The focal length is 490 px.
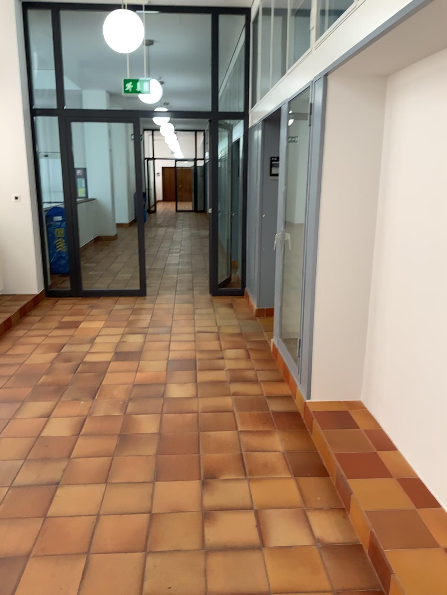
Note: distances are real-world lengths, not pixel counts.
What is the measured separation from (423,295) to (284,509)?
1248 mm

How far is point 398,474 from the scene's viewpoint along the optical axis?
8.22 ft

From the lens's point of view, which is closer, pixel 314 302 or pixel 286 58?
pixel 314 302

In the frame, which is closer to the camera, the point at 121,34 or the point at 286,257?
the point at 286,257

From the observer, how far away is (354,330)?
3.27m

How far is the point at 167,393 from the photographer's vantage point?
12.1ft

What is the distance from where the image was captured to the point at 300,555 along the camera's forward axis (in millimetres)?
2119

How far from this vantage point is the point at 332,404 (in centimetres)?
333

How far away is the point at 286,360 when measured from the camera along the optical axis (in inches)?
159

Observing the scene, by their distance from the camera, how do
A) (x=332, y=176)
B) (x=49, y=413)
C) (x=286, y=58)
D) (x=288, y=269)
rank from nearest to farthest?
(x=332, y=176) < (x=49, y=413) < (x=288, y=269) < (x=286, y=58)

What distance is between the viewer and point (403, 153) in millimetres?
2666

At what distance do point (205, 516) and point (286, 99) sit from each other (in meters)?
2.72

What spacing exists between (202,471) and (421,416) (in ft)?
3.90

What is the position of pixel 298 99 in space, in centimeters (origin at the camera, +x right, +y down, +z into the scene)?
(50, -126, 327)

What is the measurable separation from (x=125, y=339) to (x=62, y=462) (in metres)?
2.07

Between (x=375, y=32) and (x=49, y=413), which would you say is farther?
(x=49, y=413)

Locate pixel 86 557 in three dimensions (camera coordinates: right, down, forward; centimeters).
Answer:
(-58, 113, 209)

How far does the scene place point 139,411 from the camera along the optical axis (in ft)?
11.1

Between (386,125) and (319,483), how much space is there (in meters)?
2.07

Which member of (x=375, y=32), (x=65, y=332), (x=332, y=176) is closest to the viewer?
(x=375, y=32)

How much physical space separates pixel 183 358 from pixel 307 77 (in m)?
2.48

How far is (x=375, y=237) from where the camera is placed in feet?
10.1

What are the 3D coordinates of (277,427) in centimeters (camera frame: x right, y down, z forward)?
(35, 89, 320)
